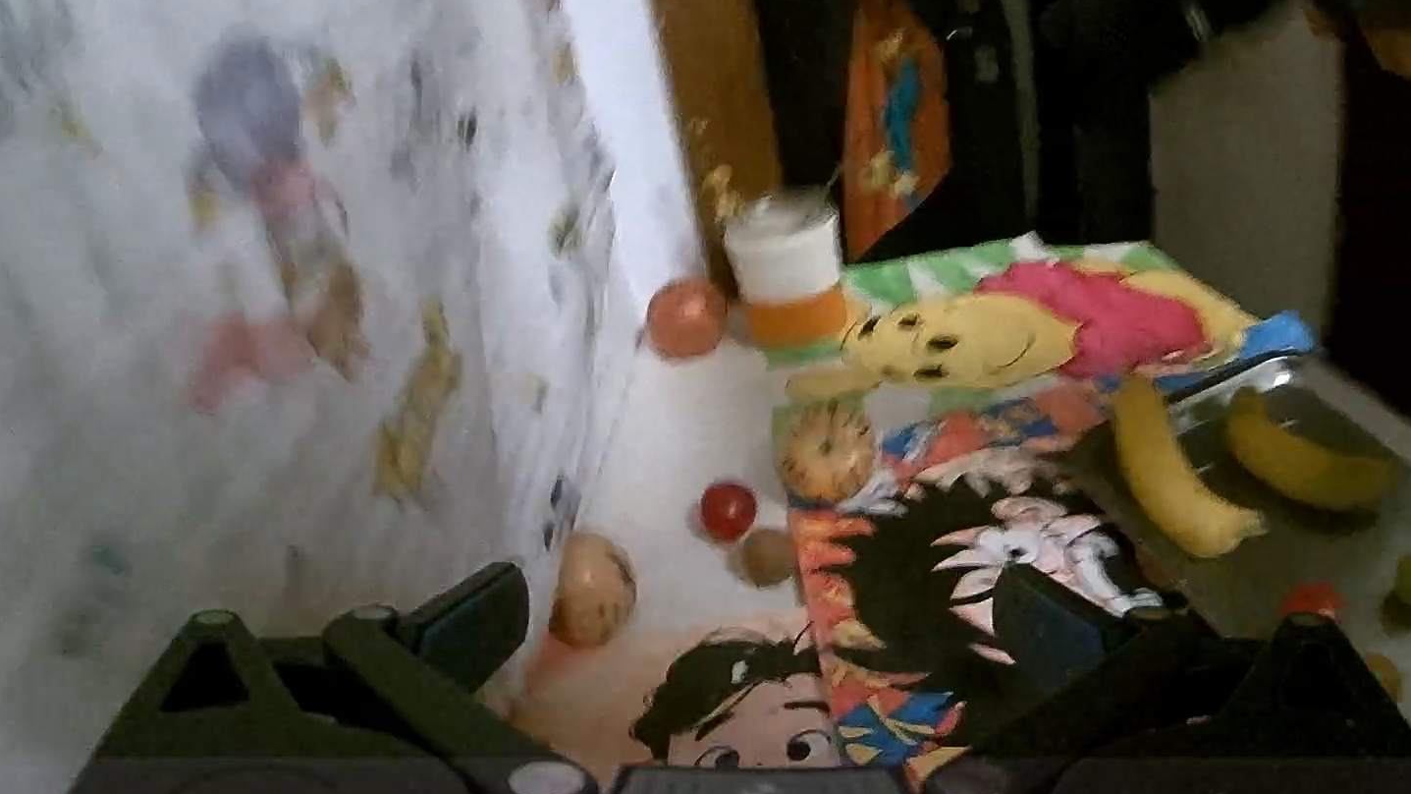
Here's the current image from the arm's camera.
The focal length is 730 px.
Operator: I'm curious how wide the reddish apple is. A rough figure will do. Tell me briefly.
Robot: Maybe 6 cm.
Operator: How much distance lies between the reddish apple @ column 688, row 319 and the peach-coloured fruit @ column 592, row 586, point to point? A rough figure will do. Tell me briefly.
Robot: Just about 29 cm.
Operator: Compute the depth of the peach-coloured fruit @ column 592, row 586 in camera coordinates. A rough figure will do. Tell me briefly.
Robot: About 31 cm.
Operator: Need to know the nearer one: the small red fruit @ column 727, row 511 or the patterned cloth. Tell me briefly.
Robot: the patterned cloth
